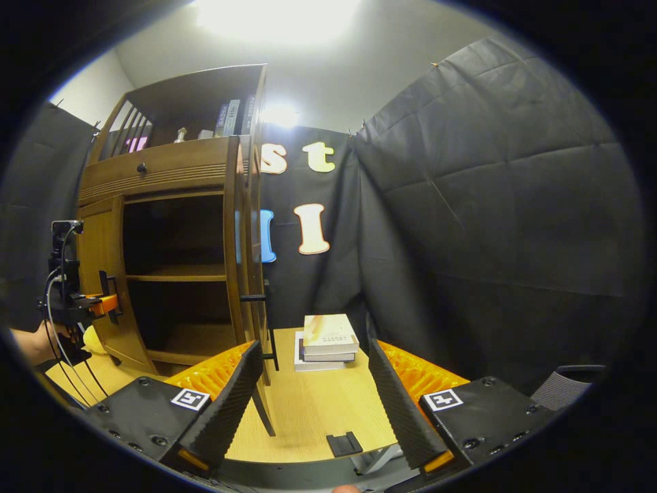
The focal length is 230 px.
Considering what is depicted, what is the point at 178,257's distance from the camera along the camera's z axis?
0.709 meters

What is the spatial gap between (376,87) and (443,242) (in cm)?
141.2

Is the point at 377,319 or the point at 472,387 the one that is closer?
the point at 472,387

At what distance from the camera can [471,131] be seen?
45.6 centimetres

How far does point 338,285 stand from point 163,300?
3.142 ft

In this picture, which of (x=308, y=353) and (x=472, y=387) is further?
(x=308, y=353)

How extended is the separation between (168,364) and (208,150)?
68.8 cm

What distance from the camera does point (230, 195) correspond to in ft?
0.647

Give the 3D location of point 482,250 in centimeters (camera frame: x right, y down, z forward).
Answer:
(41.6, 0.9, 49.1)

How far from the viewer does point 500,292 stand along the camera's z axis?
0.428 m

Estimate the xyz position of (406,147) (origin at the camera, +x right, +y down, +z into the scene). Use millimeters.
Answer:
(336, -475, 806)

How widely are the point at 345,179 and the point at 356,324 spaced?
1.042 meters

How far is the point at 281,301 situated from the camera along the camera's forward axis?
1227mm

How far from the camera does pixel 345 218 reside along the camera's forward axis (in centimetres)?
133.5

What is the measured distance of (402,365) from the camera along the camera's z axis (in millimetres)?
100

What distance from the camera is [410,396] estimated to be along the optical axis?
2.74 inches

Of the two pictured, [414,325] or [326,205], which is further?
[326,205]

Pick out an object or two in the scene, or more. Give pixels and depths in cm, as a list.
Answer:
- books [234,116]: 57.0 cm
- counter [309,411]: 40.7 cm
